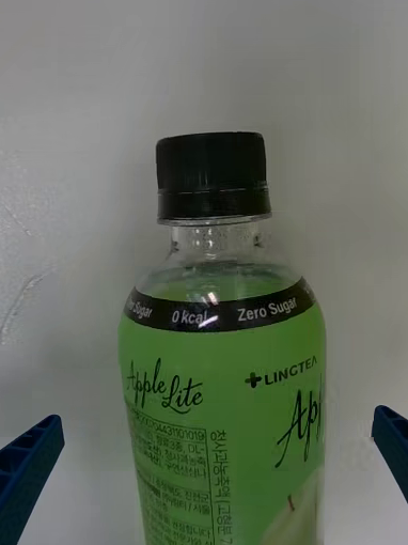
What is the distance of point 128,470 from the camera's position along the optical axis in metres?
0.167

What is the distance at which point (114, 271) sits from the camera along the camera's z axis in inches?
5.90

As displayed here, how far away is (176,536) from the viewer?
4.56 inches

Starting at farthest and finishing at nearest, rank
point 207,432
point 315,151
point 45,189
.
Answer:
point 315,151 → point 45,189 → point 207,432

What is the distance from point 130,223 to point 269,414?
0.265 feet

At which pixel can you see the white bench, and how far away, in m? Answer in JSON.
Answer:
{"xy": [61, 120], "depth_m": 0.136}

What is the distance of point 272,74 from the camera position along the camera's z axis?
152 millimetres

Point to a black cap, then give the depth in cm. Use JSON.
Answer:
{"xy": [210, 175], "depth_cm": 10.8}

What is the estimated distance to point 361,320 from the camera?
184mm

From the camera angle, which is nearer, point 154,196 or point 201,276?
point 201,276

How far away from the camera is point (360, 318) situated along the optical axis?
7.24 inches

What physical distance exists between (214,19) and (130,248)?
8.1 cm

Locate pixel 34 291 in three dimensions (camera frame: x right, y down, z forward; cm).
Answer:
(-5.7, 0.7, 14.3)

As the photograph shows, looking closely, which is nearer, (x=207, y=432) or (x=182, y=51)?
(x=207, y=432)

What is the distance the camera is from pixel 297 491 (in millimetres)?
113

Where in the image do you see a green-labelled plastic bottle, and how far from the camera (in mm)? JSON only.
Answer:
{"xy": [226, 429], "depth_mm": 102}

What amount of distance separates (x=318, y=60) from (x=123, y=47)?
2.75 inches

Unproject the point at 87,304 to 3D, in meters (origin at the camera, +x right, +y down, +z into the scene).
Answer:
(-0.041, 0.011, 0.149)

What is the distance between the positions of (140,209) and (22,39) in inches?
2.35

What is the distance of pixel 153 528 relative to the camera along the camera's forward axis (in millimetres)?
124
